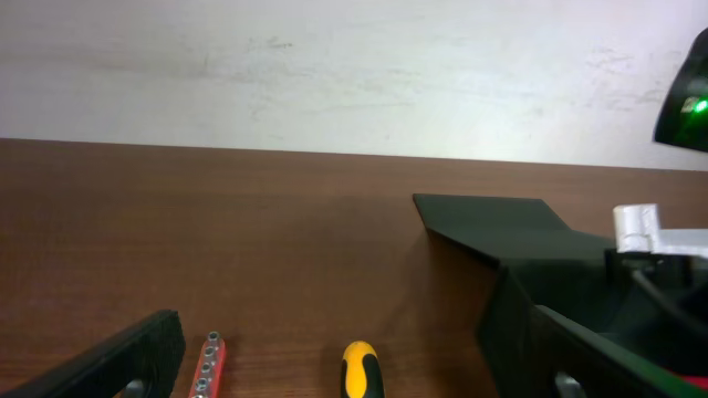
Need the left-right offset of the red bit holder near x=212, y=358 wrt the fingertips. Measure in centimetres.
10.1 to the left
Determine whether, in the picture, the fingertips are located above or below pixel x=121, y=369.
above
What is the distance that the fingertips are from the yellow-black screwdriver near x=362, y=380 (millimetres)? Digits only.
162
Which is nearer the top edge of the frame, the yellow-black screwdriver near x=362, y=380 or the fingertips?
the fingertips
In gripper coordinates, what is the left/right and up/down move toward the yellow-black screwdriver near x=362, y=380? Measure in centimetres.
0.5 to the right, then 13.7 down
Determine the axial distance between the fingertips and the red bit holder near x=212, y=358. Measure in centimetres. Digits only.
10.7
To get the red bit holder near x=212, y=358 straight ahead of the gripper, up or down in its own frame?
down
